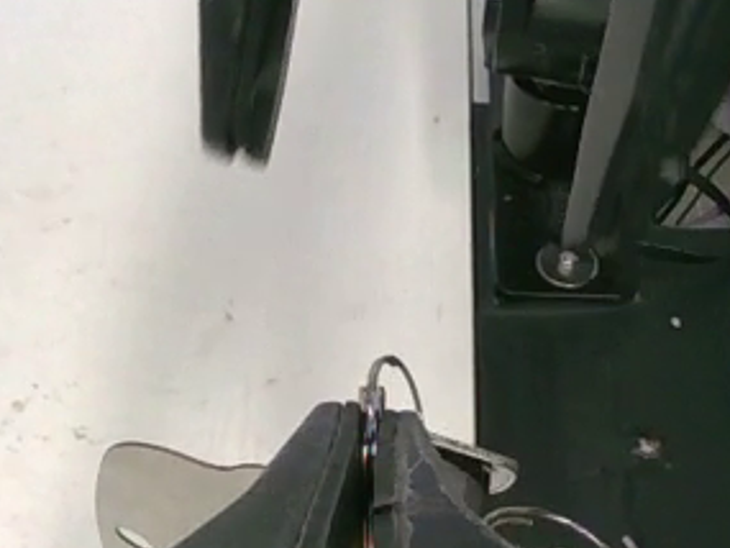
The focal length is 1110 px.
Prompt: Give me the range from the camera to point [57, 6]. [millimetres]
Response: 698

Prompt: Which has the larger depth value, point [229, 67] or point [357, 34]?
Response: point [357, 34]

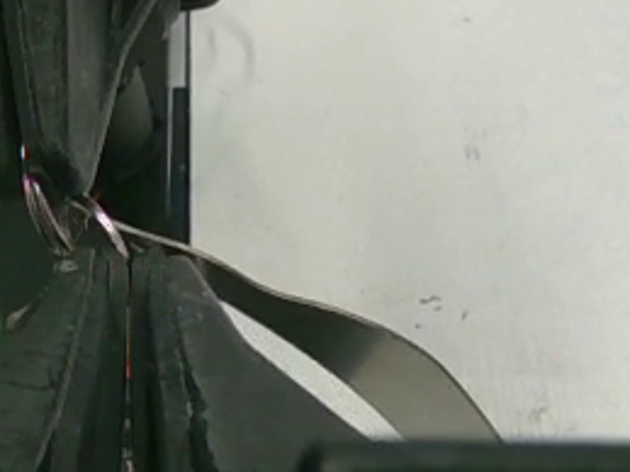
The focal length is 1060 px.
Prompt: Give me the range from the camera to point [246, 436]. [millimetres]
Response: 84

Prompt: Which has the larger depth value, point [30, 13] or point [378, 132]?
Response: point [378, 132]

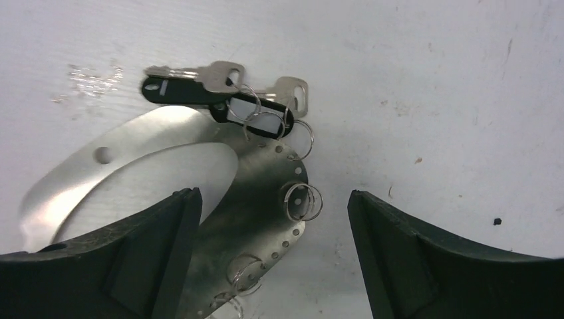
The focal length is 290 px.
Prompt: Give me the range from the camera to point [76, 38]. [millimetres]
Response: 149

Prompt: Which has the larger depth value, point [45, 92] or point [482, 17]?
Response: point [482, 17]

